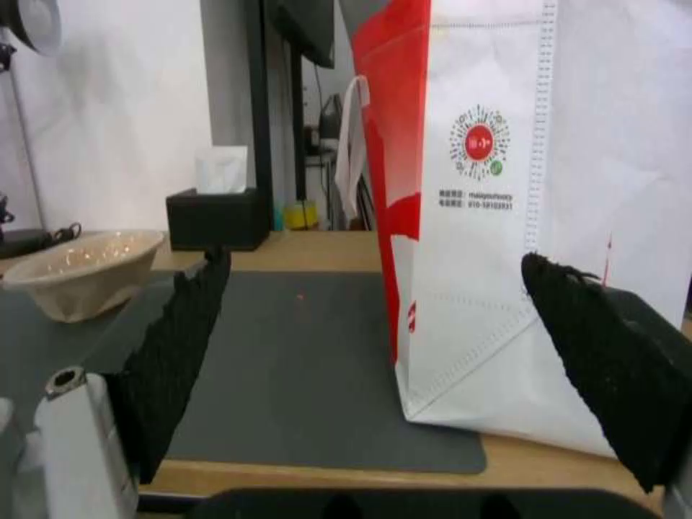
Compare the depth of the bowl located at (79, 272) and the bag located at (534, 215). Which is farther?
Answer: The bowl.
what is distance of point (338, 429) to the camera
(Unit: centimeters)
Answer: 33.9 cm.
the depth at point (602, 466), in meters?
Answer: 0.301 m.
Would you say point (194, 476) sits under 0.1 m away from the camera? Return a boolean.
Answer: false
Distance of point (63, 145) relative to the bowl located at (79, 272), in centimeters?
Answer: It comes to 68.7 cm.
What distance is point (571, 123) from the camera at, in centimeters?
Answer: 26.4 cm from the camera.
